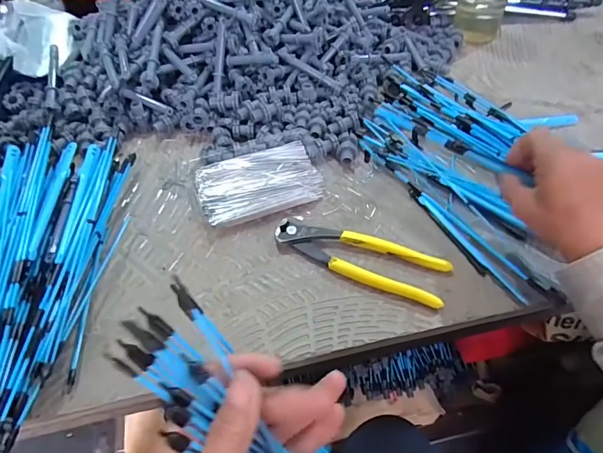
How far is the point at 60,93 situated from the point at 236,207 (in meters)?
0.275

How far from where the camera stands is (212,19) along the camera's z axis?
544 millimetres

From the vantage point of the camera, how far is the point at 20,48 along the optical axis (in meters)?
0.548

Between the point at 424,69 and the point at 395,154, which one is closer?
the point at 395,154

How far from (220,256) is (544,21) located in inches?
25.02

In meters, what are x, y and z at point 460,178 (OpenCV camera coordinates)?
(0.171, -0.052, 0.470)

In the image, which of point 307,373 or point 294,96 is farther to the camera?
point 307,373

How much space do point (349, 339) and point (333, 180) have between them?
0.185 metres

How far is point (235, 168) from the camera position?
48.1 centimetres

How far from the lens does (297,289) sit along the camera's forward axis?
1.321 feet

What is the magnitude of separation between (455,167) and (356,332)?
0.223 metres

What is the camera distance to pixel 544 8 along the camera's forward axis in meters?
0.689

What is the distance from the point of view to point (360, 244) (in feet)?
1.379

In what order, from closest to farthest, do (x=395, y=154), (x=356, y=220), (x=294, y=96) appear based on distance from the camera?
(x=356, y=220)
(x=395, y=154)
(x=294, y=96)

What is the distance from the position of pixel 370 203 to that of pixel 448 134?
0.425 ft

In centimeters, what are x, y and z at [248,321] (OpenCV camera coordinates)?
(-4.7, 8.3, 38.3)

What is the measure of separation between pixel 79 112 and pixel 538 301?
53.9 cm

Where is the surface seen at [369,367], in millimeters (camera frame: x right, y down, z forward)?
(124, 257, 793)

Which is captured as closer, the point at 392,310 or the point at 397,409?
the point at 392,310

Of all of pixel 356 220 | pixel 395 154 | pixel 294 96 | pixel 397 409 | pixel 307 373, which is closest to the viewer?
pixel 356 220

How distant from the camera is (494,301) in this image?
0.390 m

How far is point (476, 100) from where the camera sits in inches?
21.10

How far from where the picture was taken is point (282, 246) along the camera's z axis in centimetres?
43.0
